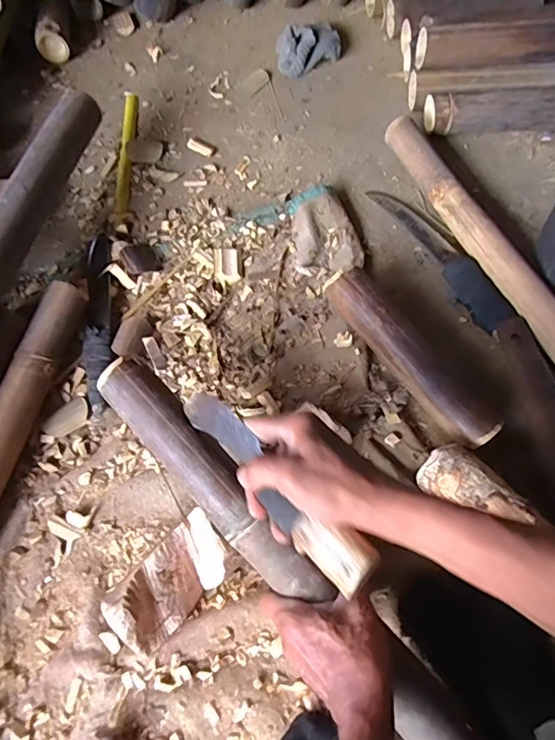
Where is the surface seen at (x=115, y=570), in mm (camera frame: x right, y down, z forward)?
(-175, 217, 535)

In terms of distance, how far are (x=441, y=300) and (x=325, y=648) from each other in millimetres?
450

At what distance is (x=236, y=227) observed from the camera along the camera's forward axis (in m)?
0.71

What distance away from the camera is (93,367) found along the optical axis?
2.007 feet

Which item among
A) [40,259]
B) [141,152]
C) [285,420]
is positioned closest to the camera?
[285,420]

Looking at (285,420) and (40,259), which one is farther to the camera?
(40,259)

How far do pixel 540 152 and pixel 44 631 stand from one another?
0.92 metres

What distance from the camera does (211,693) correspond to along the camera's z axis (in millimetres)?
490

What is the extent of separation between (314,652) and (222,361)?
1.136 feet

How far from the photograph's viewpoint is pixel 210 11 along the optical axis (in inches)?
35.51

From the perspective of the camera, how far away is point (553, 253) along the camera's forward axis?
0.61 m

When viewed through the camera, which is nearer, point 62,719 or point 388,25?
point 62,719

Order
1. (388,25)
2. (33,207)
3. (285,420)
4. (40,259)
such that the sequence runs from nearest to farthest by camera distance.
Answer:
1. (285,420)
2. (33,207)
3. (40,259)
4. (388,25)

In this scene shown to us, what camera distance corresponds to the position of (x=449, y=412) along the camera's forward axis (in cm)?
56.6

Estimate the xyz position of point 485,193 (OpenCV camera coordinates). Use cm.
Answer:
(30.8, -26.2, 73.3)

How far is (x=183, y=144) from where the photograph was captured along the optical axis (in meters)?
0.79

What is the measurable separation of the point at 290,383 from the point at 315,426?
228 mm

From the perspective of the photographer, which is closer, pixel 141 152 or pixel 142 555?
pixel 142 555

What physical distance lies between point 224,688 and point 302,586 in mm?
147

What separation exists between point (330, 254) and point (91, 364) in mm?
352

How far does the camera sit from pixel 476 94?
2.450ft

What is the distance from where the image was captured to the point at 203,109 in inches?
32.18

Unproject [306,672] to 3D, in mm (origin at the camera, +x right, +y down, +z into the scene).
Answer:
(25, 256, 419)
